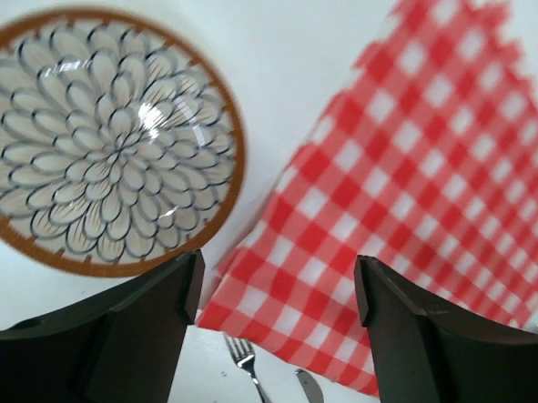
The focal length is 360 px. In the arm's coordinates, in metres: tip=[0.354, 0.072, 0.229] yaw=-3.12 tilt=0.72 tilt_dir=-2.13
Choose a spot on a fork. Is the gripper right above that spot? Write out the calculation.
Fork: pixel (241, 350)
Spot straight below the gripper: (189, 179)
Error right in the image: about 0.044 m
Error up in the image: about -0.209 m
Image right, in the arm's axes = (cos(yaw), sin(yaw)) = (cos(-3.12), sin(-3.12)) = (-1.000, -0.022)
Image up, in the arm's axes = (-sin(yaw), cos(yaw)) = (0.022, -1.000)
Move = error right * image right + error up * image up = 0.044 * (-1.000, -0.022) + (-0.209) * (0.022, -1.000) = (-0.049, 0.208) m
Goal = tip + move = (0.354, 0.072) + (-0.049, 0.208) = (0.305, 0.280) m
Distance to move = sqrt((-0.049)^2 + 0.208^2) = 0.214 m
Lined up (within 0.02 m)? 0.214 >= 0.02, so no
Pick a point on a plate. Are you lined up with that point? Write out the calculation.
Plate: pixel (122, 146)
Spot straight below the gripper: (189, 179)
Error right in the image: about -0.053 m
Error up in the image: about 0.033 m
Image right, in the arm's axes = (cos(yaw), sin(yaw)) = (cos(-3.12), sin(-3.12)) = (-1.000, -0.022)
Image up, in the arm's axes = (-sin(yaw), cos(yaw)) = (0.022, -1.000)
Move = error right * image right + error up * image up = -0.053 * (-1.000, -0.022) + 0.033 * (0.022, -1.000) = (0.054, -0.032) m
Goal = tip + move = (0.354, 0.072) + (0.054, -0.032) = (0.408, 0.040) m
Distance to move = sqrt(0.054^2 + (-0.032)^2) = 0.063 m
Lined up (within 0.02 m)? 0.063 >= 0.02, so no
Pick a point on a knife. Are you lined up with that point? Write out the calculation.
Knife: pixel (312, 390)
Spot straight below the gripper: (189, 179)
Error right in the image: about 0.143 m
Error up in the image: about -0.308 m
Image right, in the arm's axes = (cos(yaw), sin(yaw)) = (cos(-3.12), sin(-3.12)) = (-1.000, -0.022)
Image up, in the arm's axes = (-sin(yaw), cos(yaw)) = (0.022, -1.000)
Move = error right * image right + error up * image up = 0.143 * (-1.000, -0.022) + (-0.308) * (0.022, -1.000) = (-0.150, 0.305) m
Goal = tip + move = (0.354, 0.072) + (-0.150, 0.305) = (0.204, 0.377) m
Distance to move = sqrt((-0.150)^2 + 0.305^2) = 0.340 m
Lined up (within 0.02 m)? 0.340 >= 0.02, so no
